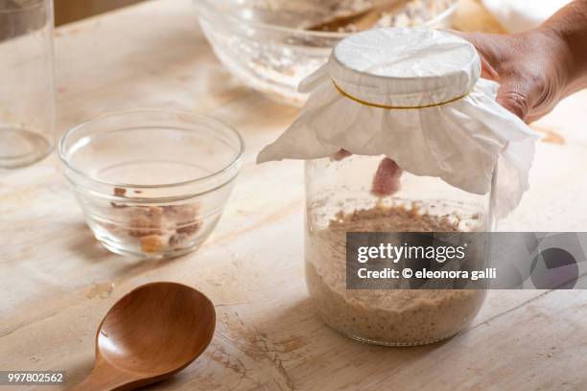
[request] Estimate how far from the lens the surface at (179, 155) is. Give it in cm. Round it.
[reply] ~101cm.
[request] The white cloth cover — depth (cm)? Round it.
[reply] ~74cm.
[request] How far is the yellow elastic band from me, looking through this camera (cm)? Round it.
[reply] ~74cm.
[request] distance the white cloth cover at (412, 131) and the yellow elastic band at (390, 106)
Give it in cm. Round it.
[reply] ~2cm.
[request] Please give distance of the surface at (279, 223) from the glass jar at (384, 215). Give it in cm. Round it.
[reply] ~14cm.
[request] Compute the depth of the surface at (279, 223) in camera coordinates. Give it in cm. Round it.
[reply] ~94cm.
